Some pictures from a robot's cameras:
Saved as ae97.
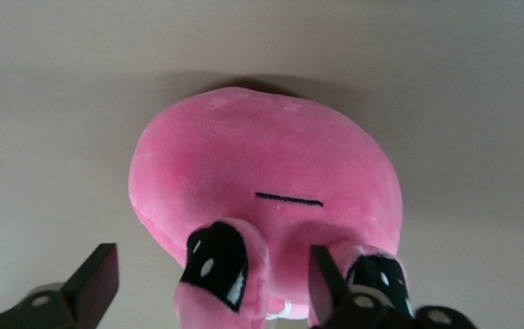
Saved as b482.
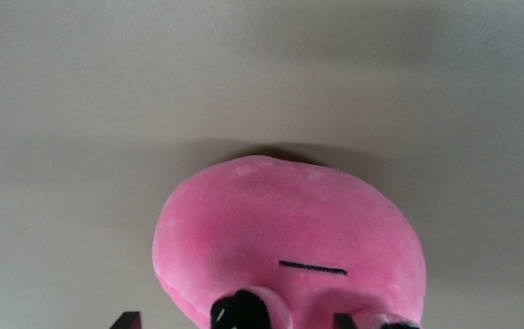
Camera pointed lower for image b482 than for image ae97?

no

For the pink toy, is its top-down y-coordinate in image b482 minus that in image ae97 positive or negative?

positive

